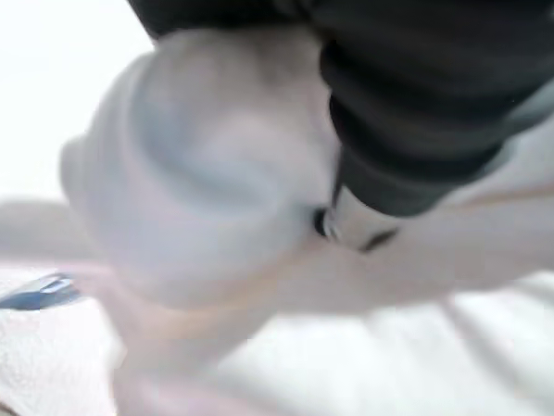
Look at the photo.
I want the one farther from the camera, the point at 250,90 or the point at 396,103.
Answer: The point at 250,90.
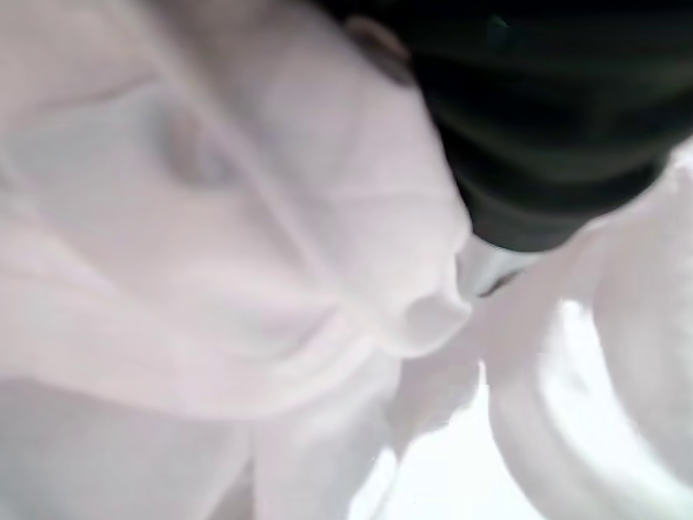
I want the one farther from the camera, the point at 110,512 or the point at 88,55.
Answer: The point at 110,512.
